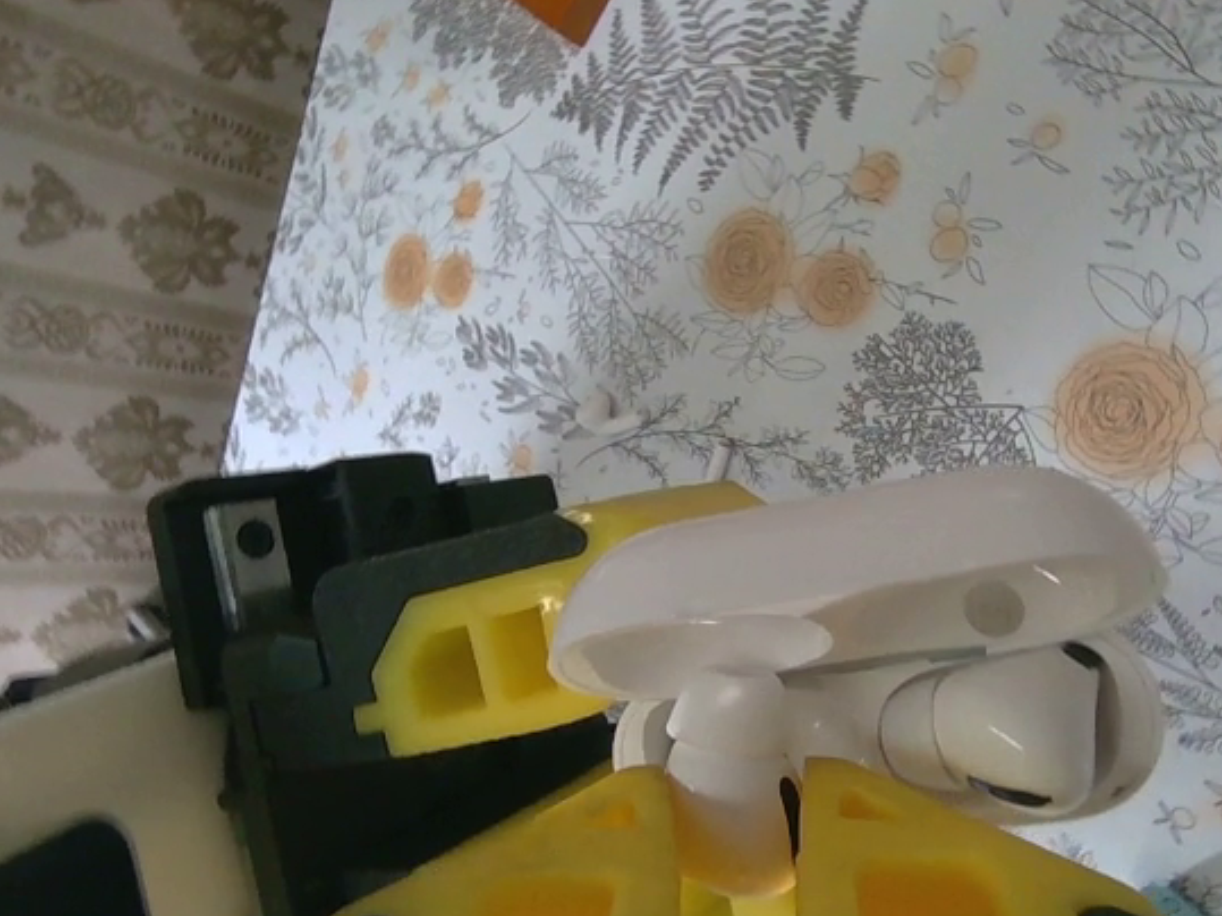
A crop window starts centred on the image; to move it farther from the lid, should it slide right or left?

left

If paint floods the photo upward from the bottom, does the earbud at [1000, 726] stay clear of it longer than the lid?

no

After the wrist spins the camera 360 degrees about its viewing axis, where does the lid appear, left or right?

right

